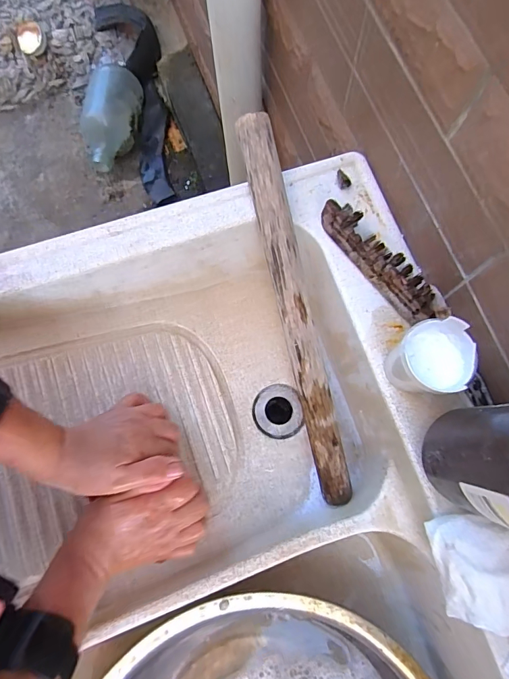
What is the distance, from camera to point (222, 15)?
583mm

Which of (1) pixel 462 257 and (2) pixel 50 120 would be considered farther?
(2) pixel 50 120

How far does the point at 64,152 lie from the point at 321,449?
1403mm

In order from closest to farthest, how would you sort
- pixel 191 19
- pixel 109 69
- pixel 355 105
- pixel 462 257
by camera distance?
pixel 462 257, pixel 355 105, pixel 191 19, pixel 109 69

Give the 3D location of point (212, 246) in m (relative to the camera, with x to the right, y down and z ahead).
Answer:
(-0.045, -0.100, 0.437)

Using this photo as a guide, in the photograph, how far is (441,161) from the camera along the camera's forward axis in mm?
330

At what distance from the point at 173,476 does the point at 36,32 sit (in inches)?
67.07

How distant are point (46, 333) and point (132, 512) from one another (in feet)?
0.74

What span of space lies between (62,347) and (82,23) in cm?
151.9

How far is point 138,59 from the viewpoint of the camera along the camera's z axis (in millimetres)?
1372

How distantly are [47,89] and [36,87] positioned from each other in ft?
0.12

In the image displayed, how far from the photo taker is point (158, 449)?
15.25 inches

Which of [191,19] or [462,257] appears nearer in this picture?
[462,257]

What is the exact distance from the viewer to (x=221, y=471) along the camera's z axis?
0.46 metres

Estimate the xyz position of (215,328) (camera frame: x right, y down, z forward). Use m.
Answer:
(-0.050, -0.014, 0.513)

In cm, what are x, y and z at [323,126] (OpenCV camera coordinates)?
(8.7, -26.9, 51.4)

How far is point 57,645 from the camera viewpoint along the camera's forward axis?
0.977 feet

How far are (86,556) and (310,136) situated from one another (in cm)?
59.6

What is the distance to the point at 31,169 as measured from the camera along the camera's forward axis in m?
1.37

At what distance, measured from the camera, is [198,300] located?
51.8 cm

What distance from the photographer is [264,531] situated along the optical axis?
1.491ft

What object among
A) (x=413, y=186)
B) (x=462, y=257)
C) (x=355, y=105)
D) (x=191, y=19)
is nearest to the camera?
(x=462, y=257)

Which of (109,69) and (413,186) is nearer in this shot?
(413,186)
